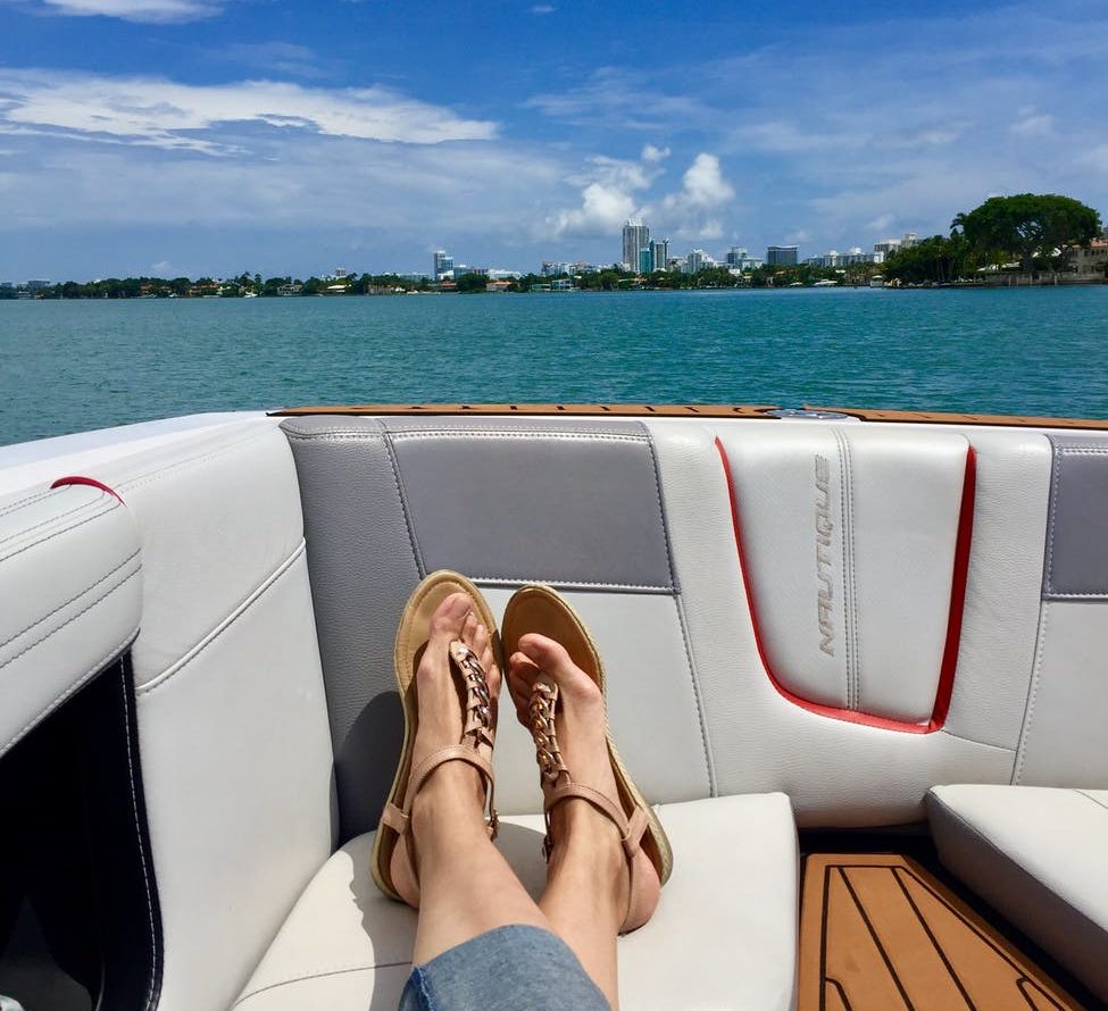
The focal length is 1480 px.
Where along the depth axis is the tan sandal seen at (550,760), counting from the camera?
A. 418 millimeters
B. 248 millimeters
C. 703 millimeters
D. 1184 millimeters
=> D.
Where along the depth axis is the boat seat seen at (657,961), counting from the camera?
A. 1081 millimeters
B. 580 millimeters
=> A.
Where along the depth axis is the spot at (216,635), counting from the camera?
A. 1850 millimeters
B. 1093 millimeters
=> B.
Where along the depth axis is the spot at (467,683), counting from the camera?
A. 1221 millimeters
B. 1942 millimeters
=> A.
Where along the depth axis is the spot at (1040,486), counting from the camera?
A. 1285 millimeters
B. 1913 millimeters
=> A.
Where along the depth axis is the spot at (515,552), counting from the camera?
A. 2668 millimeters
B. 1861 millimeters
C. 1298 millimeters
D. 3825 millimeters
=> C.
